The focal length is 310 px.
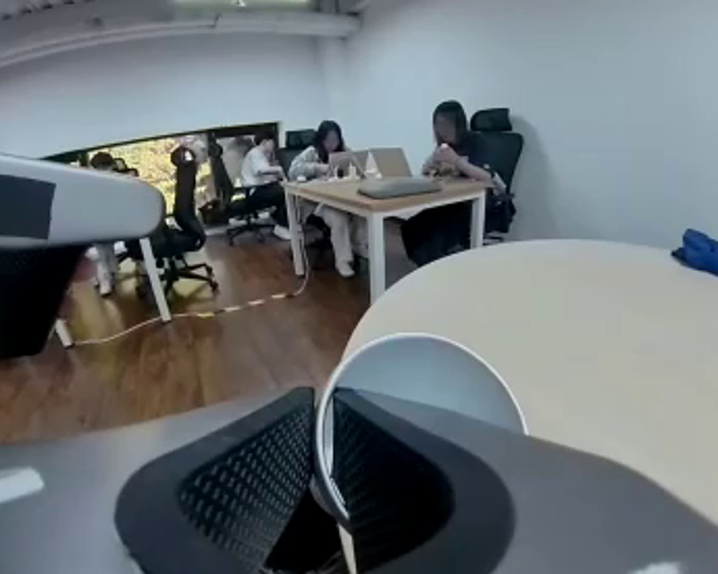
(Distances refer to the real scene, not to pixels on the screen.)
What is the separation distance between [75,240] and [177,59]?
3910 mm

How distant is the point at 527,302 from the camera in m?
0.476

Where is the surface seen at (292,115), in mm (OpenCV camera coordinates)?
(-793, -2080, 3370)

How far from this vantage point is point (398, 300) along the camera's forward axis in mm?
506

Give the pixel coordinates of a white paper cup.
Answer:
(446,375)

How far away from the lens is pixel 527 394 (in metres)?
0.316

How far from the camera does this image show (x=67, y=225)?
0.081 m

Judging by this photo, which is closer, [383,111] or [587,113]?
[587,113]

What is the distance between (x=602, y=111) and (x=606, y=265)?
4.683ft

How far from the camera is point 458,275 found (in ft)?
1.891

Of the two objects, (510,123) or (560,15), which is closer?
(560,15)

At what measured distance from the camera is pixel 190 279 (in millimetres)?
2322

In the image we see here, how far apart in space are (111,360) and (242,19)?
305.6 cm

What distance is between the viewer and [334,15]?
2528 millimetres

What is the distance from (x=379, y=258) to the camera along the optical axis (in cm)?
130.0

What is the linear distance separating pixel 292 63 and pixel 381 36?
124.0cm

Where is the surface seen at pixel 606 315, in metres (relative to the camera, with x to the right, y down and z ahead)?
(0.375, 0.053, 0.418)

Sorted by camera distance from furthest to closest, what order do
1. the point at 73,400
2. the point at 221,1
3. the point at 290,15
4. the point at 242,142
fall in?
the point at 242,142 → the point at 290,15 → the point at 221,1 → the point at 73,400
